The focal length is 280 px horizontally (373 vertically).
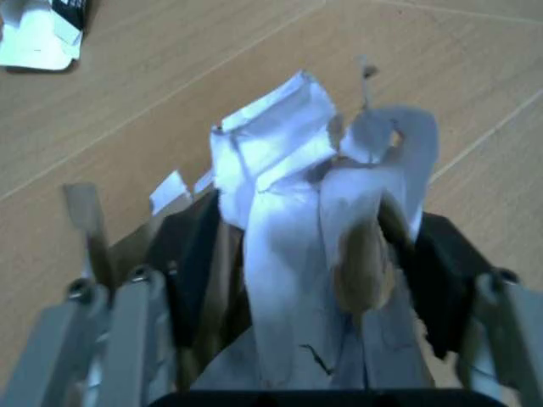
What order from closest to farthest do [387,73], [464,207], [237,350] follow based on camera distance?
1. [237,350]
2. [464,207]
3. [387,73]

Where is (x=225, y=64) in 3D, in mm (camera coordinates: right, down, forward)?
(-34, -82, 212)

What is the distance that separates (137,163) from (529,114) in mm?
263

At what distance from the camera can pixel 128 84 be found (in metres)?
0.213

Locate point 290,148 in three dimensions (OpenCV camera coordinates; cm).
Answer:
(1.1, -2.0, 13.3)

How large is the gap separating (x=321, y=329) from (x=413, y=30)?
19.2cm

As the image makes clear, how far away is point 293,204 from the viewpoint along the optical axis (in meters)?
0.131

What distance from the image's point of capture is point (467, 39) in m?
0.203

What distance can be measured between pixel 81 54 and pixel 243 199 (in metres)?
0.196

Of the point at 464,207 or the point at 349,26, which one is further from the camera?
the point at 349,26

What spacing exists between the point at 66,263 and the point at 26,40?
152mm

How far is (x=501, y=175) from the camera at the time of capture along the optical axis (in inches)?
6.48

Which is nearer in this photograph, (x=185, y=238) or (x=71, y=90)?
(x=185, y=238)

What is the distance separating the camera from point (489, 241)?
0.500ft

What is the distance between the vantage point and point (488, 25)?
205mm

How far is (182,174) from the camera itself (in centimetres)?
18.2

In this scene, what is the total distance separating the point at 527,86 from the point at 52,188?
33.0 centimetres

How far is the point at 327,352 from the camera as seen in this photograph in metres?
0.115

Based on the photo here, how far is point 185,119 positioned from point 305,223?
0.116 m

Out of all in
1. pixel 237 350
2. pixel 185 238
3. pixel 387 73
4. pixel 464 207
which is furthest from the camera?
pixel 387 73

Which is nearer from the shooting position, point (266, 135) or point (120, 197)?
point (266, 135)

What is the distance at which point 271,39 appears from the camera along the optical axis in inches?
8.55

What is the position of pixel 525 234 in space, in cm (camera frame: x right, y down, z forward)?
(14.5, 1.3, 15.2)
